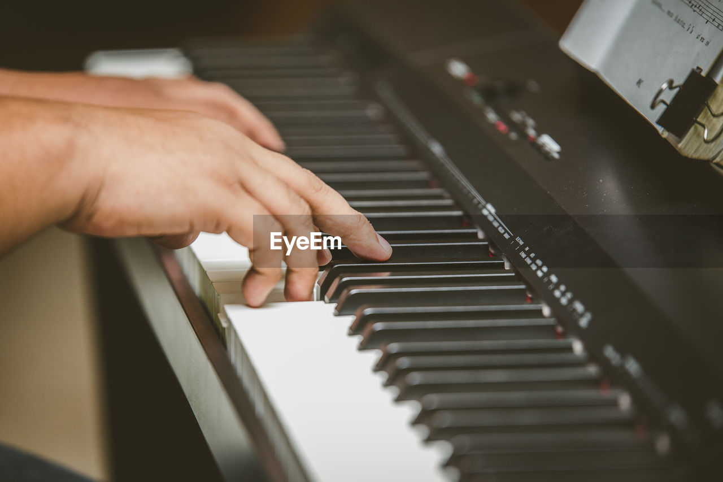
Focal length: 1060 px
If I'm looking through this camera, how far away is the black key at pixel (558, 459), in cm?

43.5 centimeters

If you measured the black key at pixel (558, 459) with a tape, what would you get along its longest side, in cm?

8.5 centimeters

